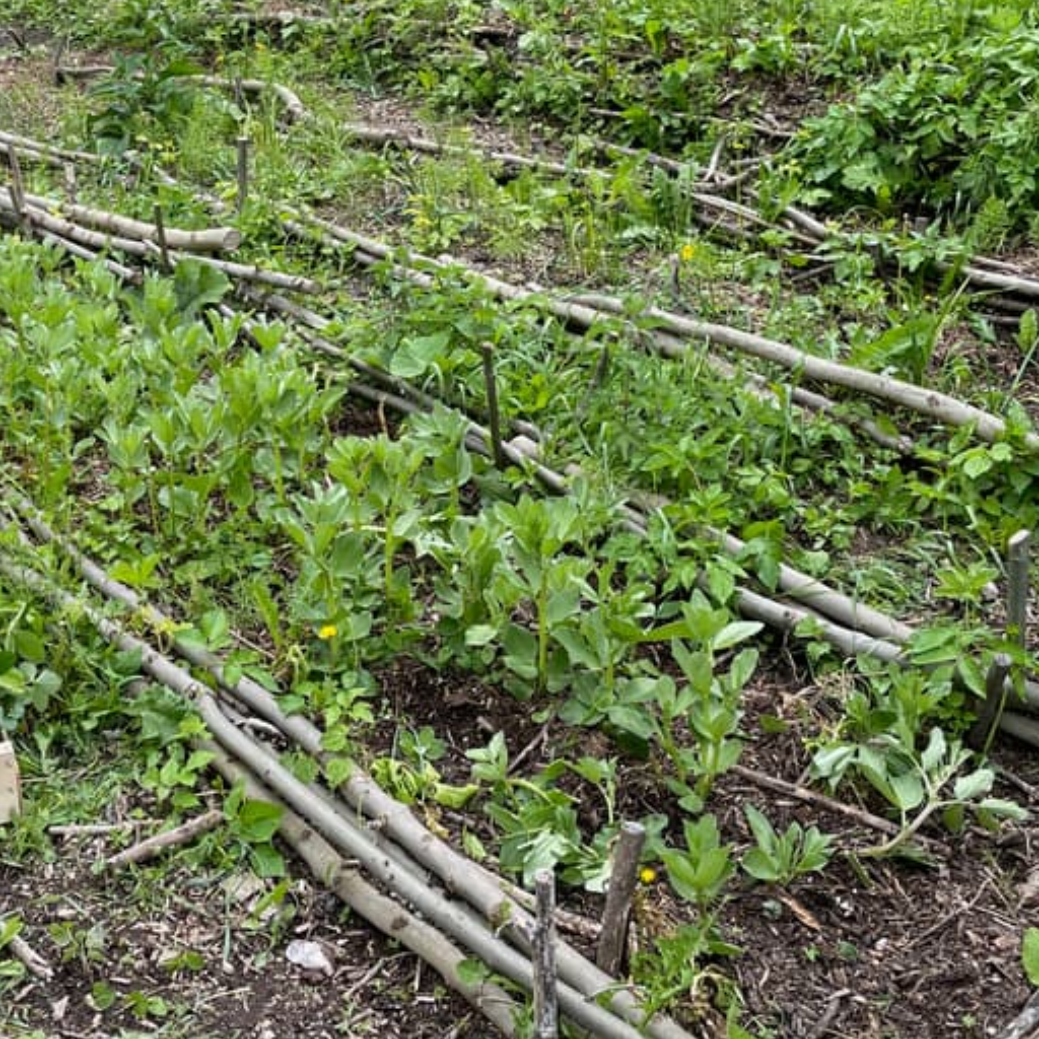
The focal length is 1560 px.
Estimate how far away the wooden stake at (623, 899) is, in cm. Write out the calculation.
Edges: (631, 822), (608, 974)
Physical span ≈ 25.8 cm
Apparent span = √((631 − 608)² + (974 − 822)²) = 154 px
Depth = focal length × physical span / apparent span = 1560 × 25.8 / 154 = 261.4 cm
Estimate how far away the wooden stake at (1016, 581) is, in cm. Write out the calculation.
Edges: (1017, 531), (1017, 644)
Physical span ≈ 24.2 cm
Apparent span = 644 − 531 = 113 px
Depth = focal length × physical span / apparent span = 1560 × 24.2 / 113 = 334.1 cm
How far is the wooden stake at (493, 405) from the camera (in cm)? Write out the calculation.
Edges: (483, 342), (498, 467)
Physical span ≈ 34.2 cm
Apparent span = √((498 − 483)² + (467 − 342)²) = 126 px
Depth = focal length × physical span / apparent span = 1560 × 34.2 / 126 = 423.4 cm
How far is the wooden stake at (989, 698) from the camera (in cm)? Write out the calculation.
Edges: (1006, 655), (976, 750)
Physical span ≈ 21.1 cm
Apparent span = √((1006 − 976)² + (750 − 655)²) = 100 px
Depth = focal length × physical span / apparent span = 1560 × 21.1 / 100 = 329.2 cm
